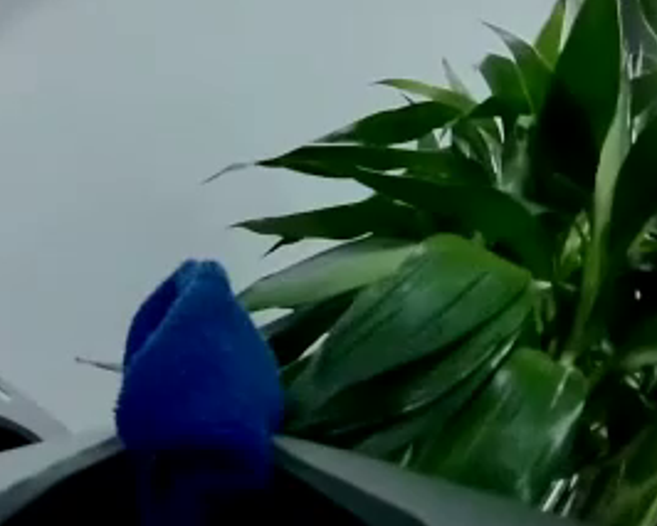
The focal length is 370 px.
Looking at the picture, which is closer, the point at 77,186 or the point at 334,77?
the point at 77,186

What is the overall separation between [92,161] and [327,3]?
40.1 centimetres

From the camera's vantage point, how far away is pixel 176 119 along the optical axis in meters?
0.37

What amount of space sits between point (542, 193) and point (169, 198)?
347 mm

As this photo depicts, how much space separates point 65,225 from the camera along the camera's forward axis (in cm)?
30.6

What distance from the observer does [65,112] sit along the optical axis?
0.29 meters

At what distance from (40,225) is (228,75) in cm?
27.7

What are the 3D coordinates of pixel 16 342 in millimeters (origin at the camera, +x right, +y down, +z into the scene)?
(-309, 87, 285)

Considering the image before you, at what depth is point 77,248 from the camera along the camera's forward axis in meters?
0.32

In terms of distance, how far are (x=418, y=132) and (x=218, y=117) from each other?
21.9 centimetres

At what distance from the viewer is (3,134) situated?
0.25 metres

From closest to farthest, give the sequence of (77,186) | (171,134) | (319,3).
1. (77,186)
2. (171,134)
3. (319,3)

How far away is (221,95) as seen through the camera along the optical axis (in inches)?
15.71

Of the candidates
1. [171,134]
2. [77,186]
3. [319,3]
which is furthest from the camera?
[319,3]

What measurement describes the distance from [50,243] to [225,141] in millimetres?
230

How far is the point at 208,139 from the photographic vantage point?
1.305 feet

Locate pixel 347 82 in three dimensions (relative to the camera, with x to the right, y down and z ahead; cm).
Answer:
(3.7, -25.8, 52.3)

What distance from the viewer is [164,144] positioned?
0.36 m

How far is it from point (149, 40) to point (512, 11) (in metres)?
0.96

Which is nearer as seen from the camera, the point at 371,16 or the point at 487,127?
the point at 487,127

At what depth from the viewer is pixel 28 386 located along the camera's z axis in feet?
0.98

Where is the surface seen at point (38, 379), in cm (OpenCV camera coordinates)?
(-29.7, 13.1, 30.5)

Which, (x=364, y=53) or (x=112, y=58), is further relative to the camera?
(x=364, y=53)
